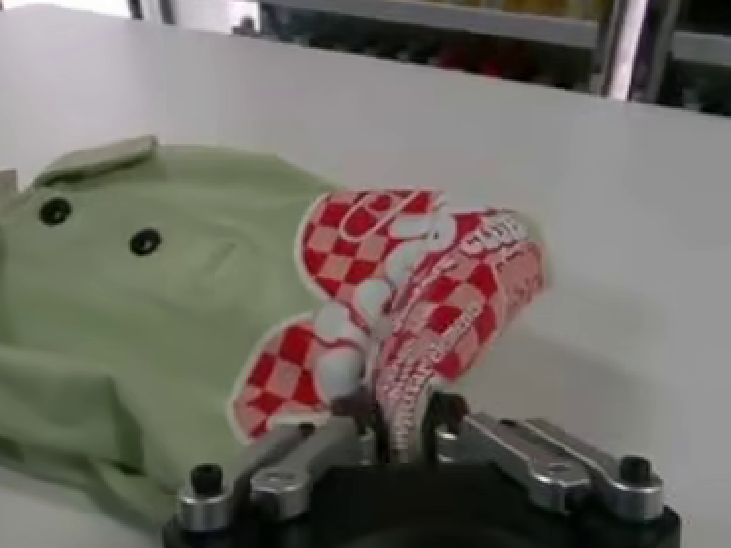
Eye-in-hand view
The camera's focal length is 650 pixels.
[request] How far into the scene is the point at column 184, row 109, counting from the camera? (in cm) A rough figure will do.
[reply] 51 centimeters
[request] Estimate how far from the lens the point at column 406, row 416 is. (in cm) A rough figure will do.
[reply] 21 centimeters
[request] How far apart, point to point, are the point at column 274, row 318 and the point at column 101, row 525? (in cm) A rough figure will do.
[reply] 9 centimeters
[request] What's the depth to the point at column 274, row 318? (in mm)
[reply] 218 millimeters
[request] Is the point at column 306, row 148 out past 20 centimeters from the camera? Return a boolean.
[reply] True
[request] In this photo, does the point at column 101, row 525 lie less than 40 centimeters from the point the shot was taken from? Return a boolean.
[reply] True
